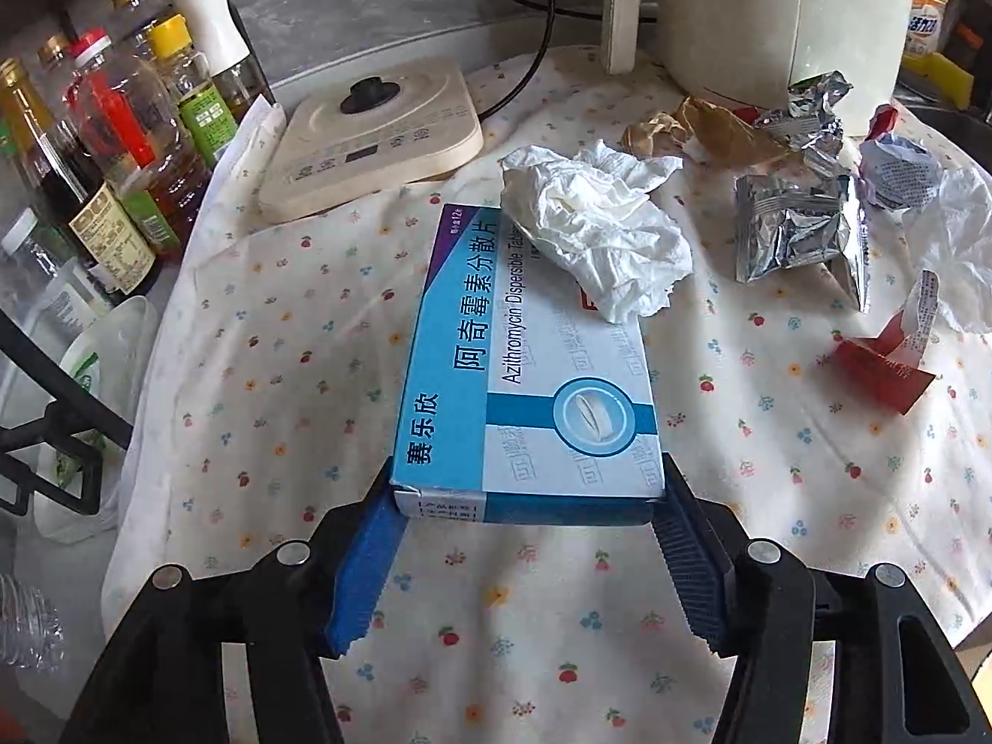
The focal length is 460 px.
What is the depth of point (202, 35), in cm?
26.4
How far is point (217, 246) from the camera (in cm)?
27.9
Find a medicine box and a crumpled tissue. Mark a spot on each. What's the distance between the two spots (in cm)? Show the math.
Medicine box: pixel (527, 384), depth: about 11.3 cm
Crumpled tissue: pixel (595, 227), depth: about 13.0 cm
Gap in the image plane: about 4.8 cm
Depth gap = 13.0 - 11.3 = 1.7 cm
Distance = sqrt(gap in the image plane^2 + depth gap^2) = sqrt(4.8^2 + 1.7^2) = 5.1 cm
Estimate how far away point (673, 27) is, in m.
0.31
